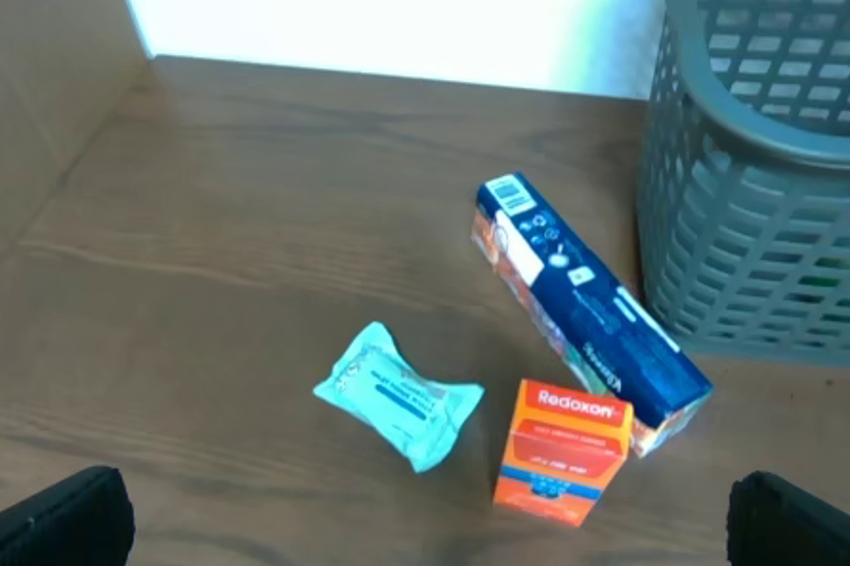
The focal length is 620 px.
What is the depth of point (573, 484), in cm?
41.0
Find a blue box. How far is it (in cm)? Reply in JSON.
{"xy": [627, 362], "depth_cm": 47.0}
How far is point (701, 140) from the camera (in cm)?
38.6
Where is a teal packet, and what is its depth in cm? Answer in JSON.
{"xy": [415, 408], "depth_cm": 48.7}
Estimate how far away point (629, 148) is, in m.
0.714
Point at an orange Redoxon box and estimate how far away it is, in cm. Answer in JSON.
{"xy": [568, 442], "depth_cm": 36.5}
